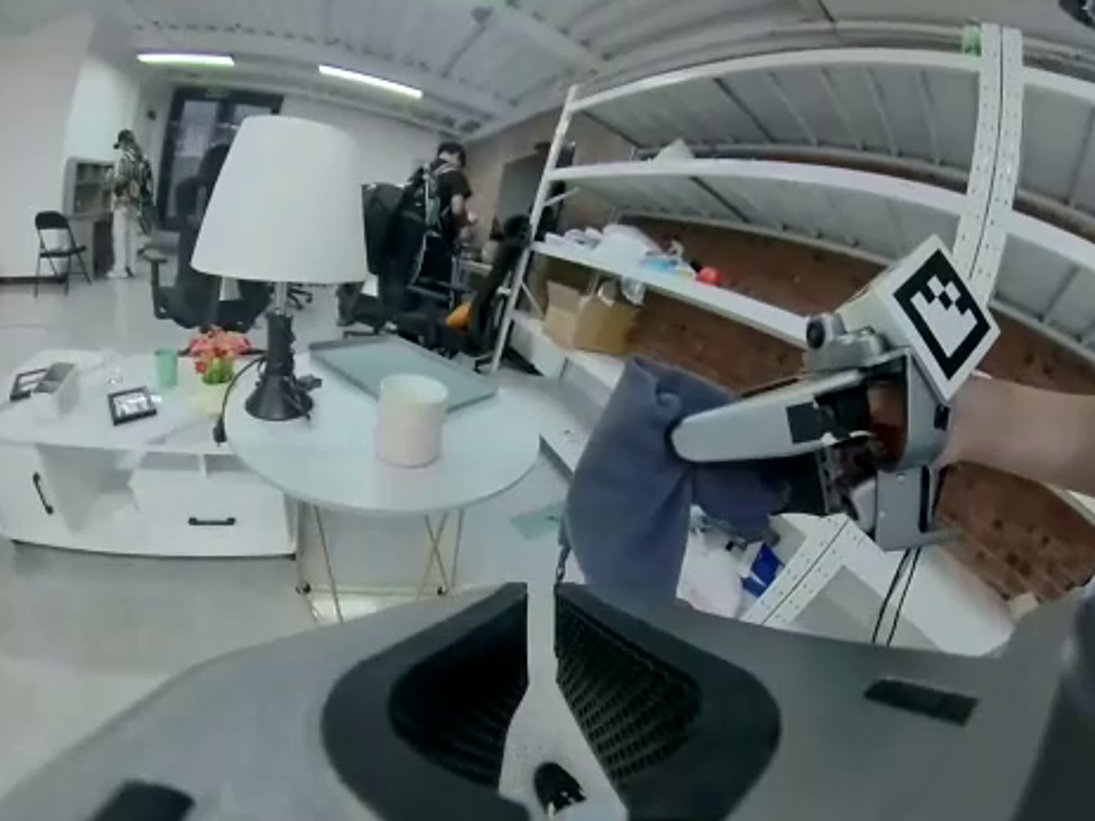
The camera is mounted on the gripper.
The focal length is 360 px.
Operator: Judging by the image, how wide do you think the mug at (410, 417) is?
A. 8.1 cm B. 5.4 cm
Robot: A. 8.1 cm
Operator: How long does the mug at (410, 417) measure from end to end?
A. 18.5 cm B. 48.6 cm C. 11.4 cm D. 29.9 cm
Robot: C. 11.4 cm
Operator: The mug at (410, 417) is how far from the camera?
A. 4.0 cm B. 39.7 cm C. 18.4 cm D. 8.5 cm
Robot: B. 39.7 cm
